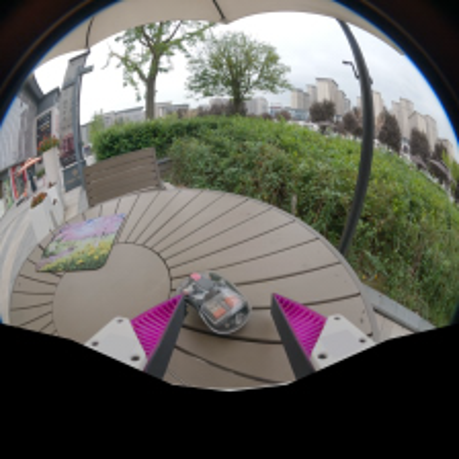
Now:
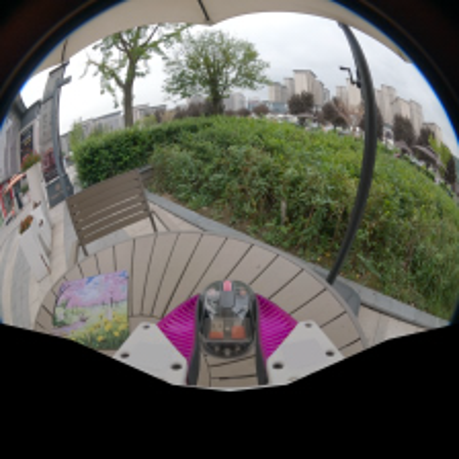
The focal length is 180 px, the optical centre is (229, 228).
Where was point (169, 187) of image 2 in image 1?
[184, 179]
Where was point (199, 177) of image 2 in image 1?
[215, 170]
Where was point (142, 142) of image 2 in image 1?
[162, 134]
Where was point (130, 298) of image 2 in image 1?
[120, 231]
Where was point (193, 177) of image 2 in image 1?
[209, 169]
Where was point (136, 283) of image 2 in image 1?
[130, 221]
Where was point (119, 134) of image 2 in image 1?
[140, 125]
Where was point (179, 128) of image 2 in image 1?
[199, 124]
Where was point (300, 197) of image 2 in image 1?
[310, 191]
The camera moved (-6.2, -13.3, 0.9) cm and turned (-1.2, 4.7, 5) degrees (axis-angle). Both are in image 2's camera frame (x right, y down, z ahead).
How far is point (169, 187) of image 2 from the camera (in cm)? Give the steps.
Match in image 1: (184, 179)
Lens distortion: small
Corrected for the turn = (184, 179) rotated by (1.2, -4.7, -5) degrees = (163, 179)
Shift in y = 179 − 187 = -8 px, too small to triangulate
Depth ≈ 257.4 cm
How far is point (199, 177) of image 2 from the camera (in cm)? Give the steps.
Match in image 1: (215, 170)
Lens distortion: small
Corrected for the turn = (215, 170) rotated by (1.2, -4.7, -5) degrees = (195, 167)
Shift in y = 167 − 177 = -10 px
Pixels from centre = 167 − 228 = -61 px
Depth = (focal length × move down − pixels from centre × move ahead) / shift = (180 × (-13.3) − (-61) × 0.9) / (-10) = (-2394 − (-54.9)) / (-10) = -2339.1 / (-10) = 233.9 cm
